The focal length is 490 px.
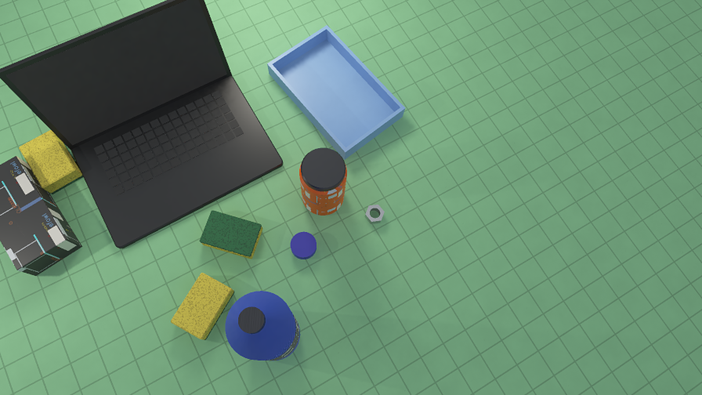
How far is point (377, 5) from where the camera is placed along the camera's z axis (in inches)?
43.11

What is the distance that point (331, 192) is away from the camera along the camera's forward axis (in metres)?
0.81

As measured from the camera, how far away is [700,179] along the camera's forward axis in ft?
3.29

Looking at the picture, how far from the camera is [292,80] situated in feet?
3.34

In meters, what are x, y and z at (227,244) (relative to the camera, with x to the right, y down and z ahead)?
(-0.222, 0.084, 0.873)

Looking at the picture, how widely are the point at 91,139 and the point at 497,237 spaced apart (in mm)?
807

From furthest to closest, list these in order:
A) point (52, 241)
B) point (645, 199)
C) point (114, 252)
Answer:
point (645, 199)
point (114, 252)
point (52, 241)

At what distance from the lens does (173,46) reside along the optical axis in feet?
2.87

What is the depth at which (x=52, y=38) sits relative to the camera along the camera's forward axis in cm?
101.9

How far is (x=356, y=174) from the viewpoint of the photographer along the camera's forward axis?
96.0 centimetres

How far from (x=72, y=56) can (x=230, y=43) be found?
1.094ft

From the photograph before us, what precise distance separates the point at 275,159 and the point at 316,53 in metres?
0.26

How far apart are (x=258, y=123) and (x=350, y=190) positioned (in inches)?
8.97

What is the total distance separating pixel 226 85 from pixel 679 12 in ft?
3.47

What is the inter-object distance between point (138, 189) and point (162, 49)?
0.854 ft

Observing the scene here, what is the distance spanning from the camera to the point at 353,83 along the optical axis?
1.02 meters

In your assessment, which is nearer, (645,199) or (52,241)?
(52,241)

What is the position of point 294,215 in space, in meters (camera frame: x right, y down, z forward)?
(-0.107, 0.034, 0.926)

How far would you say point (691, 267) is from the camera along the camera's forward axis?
939 mm

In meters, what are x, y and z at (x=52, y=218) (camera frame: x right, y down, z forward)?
(-0.517, 0.036, 0.839)

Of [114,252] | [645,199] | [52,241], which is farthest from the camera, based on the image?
[645,199]

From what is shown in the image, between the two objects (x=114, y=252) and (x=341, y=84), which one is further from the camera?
(x=341, y=84)
